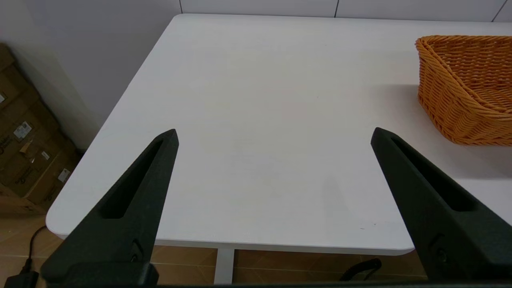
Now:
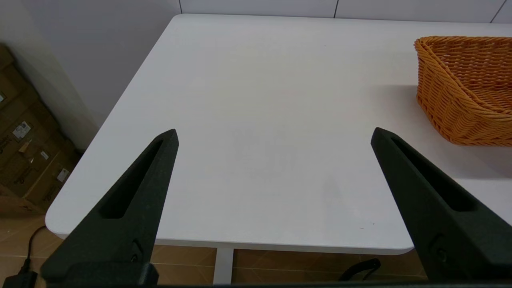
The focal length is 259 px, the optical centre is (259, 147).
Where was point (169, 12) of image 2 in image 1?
[169, 12]
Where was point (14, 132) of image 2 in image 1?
[15, 132]
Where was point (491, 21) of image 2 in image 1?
[492, 20]
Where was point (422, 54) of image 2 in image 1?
[423, 53]
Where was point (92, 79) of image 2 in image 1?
[92, 79]
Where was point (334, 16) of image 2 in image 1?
[335, 15]
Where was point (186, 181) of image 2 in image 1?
[186, 181]
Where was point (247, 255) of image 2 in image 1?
[248, 256]
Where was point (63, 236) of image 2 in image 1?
[63, 236]
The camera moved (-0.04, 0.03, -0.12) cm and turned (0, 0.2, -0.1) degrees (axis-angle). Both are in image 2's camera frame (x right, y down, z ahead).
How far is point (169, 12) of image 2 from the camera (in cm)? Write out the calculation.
Same point in image 1: (169, 12)
Lens distortion: small
Corrected for the turn = (169, 12) rotated by (0, -0.2, 0.1) degrees = (168, 12)
Parallax in x = 168 - 169 = -1 px, too small to triangulate
Depth ≈ 65.0 cm
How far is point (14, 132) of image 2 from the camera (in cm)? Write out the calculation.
Same point in image 1: (15, 132)
Lens distortion: small
Corrected for the turn = (15, 132) rotated by (0, -0.2, 0.1) degrees = (13, 132)
Parallax in x = 13 - 14 = -1 px, too small to triangulate
Depth ≈ 88.0 cm
